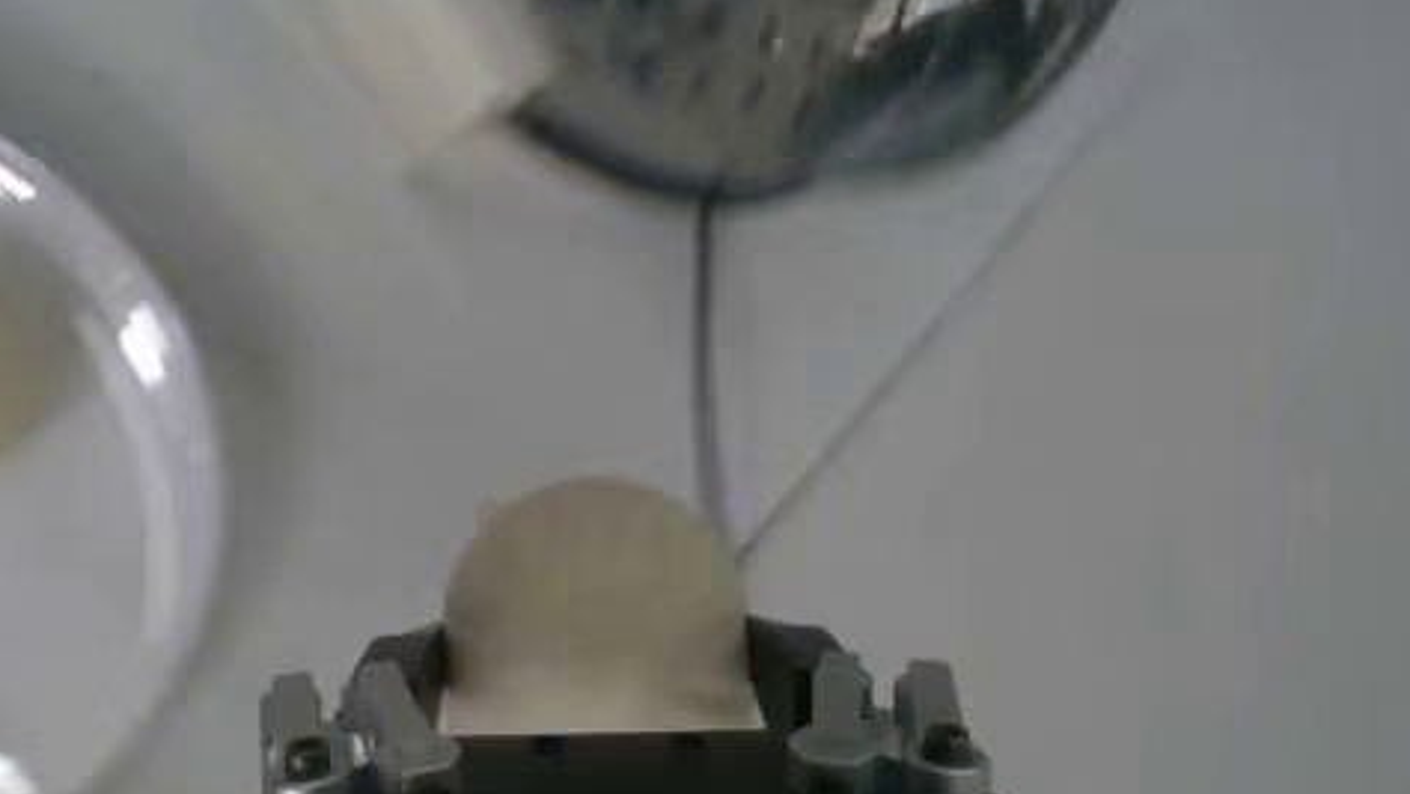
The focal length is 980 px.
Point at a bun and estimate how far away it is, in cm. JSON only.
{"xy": [596, 608], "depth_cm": 22.3}
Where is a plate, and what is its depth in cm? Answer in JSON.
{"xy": [185, 471], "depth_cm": 41.4}
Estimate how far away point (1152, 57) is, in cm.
68.5
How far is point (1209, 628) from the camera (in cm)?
78.9
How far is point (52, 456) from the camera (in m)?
0.402
